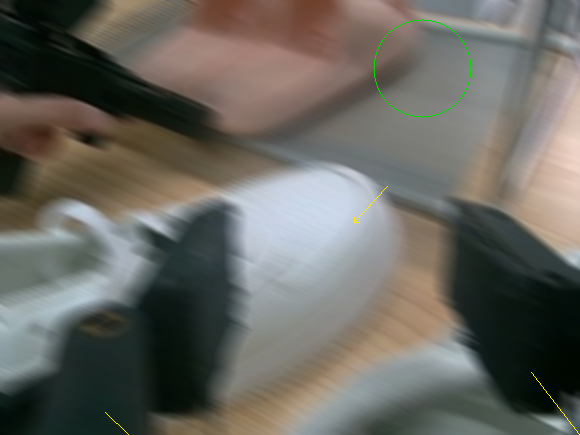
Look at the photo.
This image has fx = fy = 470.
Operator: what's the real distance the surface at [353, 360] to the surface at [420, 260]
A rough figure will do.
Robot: ~7 cm
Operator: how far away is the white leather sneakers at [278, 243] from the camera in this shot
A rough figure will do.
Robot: The camera is 21 cm from the white leather sneakers at [278, 243].
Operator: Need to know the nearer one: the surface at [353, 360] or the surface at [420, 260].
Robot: The surface at [353, 360] is nearer.
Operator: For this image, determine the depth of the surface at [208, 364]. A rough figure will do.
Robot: Roughly 8 cm from the viewpoint.
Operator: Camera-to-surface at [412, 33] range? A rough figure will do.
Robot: Its depth is about 43 cm.
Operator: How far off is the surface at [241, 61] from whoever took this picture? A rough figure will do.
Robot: Depth: 41 cm.
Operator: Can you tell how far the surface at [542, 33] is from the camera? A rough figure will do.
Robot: About 19 cm from the camera.
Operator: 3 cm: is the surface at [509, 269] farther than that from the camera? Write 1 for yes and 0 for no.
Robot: 1
